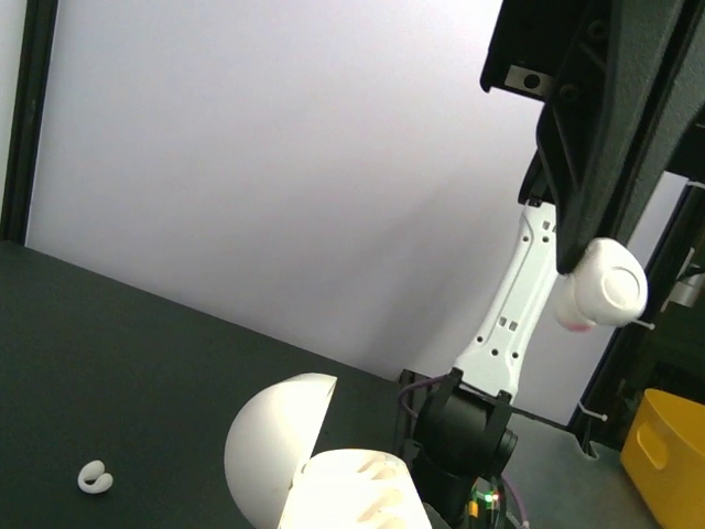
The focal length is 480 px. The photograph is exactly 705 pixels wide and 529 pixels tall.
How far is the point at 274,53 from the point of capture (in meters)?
0.701

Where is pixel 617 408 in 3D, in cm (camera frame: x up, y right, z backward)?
(-22.3, 41.1, -73.6)

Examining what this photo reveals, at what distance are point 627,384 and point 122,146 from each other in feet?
2.858

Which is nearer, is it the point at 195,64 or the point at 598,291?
the point at 598,291

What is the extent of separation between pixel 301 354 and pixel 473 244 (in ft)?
1.017

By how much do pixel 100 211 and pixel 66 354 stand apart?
31.3 cm

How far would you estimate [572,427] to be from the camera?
30.02 inches

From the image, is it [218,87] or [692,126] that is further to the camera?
[218,87]

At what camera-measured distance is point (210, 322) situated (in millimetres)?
747

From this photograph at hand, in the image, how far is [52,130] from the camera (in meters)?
0.780

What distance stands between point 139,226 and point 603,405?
79.1 cm

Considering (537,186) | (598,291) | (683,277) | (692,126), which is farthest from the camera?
(683,277)

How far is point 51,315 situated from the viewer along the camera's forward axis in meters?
0.620

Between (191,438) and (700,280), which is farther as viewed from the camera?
(700,280)

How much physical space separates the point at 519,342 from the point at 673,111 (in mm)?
339

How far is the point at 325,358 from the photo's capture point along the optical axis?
0.746 meters

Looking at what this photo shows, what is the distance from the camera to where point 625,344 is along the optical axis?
71.7 centimetres

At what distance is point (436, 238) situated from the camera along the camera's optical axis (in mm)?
723

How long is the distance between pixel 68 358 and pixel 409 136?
0.526 metres

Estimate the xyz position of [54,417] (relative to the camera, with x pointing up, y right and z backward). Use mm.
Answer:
(-146, -284, -452)

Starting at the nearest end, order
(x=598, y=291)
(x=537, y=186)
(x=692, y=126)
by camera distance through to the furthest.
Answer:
1. (x=598, y=291)
2. (x=692, y=126)
3. (x=537, y=186)

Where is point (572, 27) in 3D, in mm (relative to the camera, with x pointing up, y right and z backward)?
(82, 76, -166)

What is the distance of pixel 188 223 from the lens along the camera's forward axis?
768 millimetres
